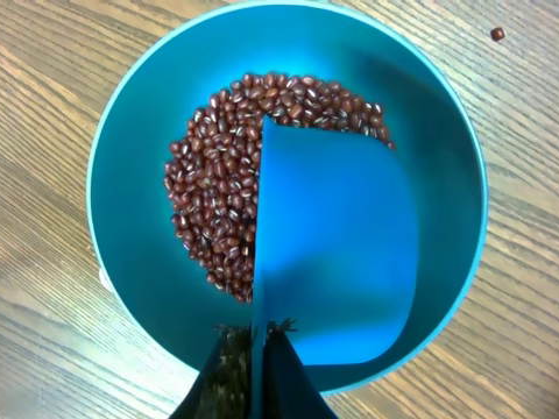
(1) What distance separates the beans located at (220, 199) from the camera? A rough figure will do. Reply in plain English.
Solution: Looking through the camera, the beans located at (220, 199) are about 201 millimetres away.
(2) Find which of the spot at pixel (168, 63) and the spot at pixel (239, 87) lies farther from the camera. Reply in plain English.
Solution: Of the spot at pixel (168, 63) and the spot at pixel (239, 87), the one sitting further away is the spot at pixel (239, 87).
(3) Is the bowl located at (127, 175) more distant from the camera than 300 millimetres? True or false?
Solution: false
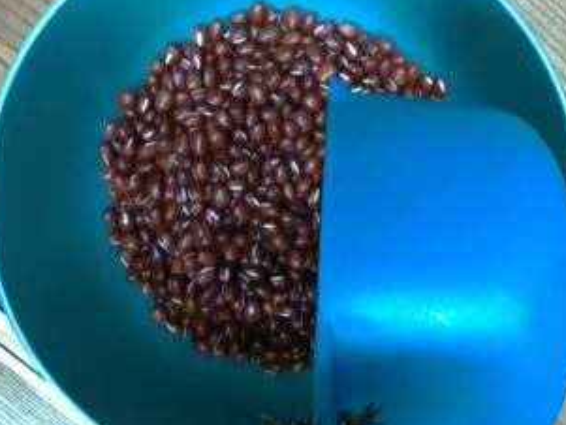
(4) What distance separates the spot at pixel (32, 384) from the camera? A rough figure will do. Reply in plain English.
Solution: Looking through the camera, the spot at pixel (32, 384) is about 273 millimetres away.
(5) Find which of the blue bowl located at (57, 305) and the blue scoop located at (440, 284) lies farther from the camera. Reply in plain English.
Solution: Of the blue bowl located at (57, 305) and the blue scoop located at (440, 284), the one sitting further away is the blue bowl.
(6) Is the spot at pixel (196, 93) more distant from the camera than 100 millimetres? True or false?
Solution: true
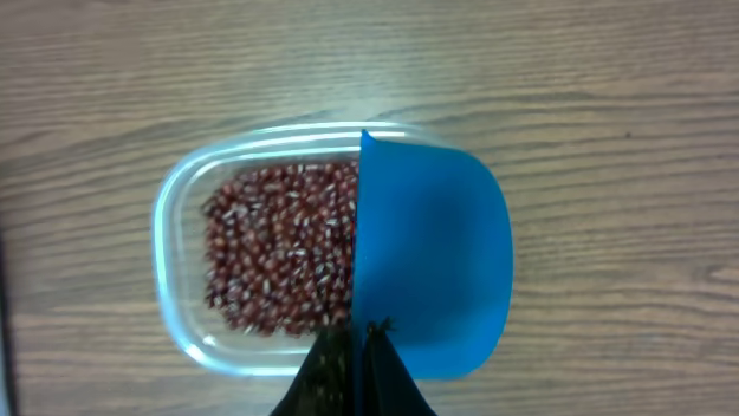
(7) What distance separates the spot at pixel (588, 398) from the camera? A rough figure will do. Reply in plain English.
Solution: Looking through the camera, the spot at pixel (588, 398) is about 256 millimetres away.
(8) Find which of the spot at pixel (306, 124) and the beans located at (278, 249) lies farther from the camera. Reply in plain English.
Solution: Of the spot at pixel (306, 124) and the beans located at (278, 249), the one sitting further away is the spot at pixel (306, 124).
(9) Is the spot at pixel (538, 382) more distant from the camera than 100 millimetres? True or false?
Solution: true
